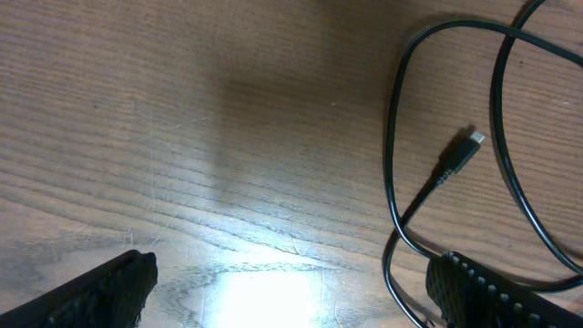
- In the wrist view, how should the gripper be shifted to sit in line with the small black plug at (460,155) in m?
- Right 0.098 metres, then up 0.002 metres.
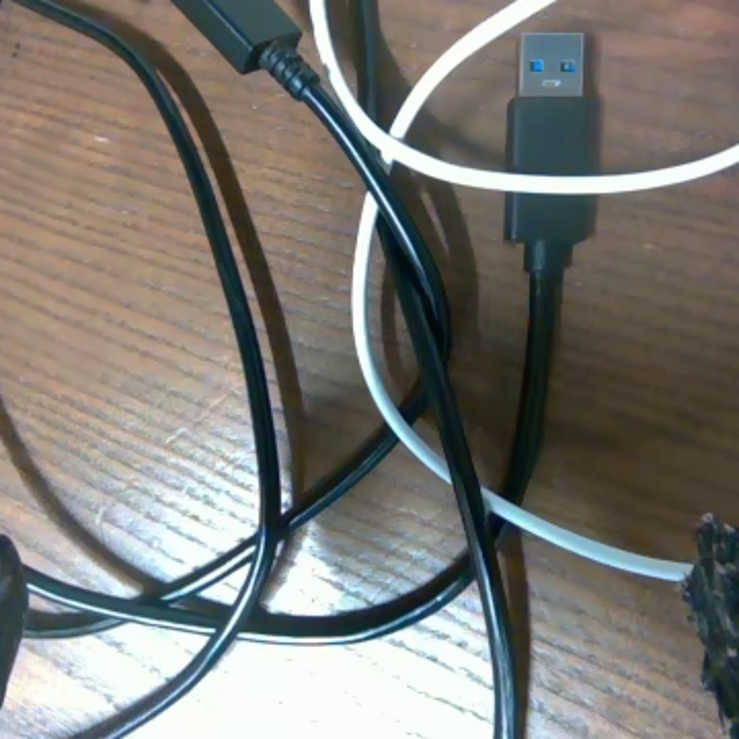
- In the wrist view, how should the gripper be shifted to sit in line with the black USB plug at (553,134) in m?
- Right 0.040 metres, then up 0.059 metres.
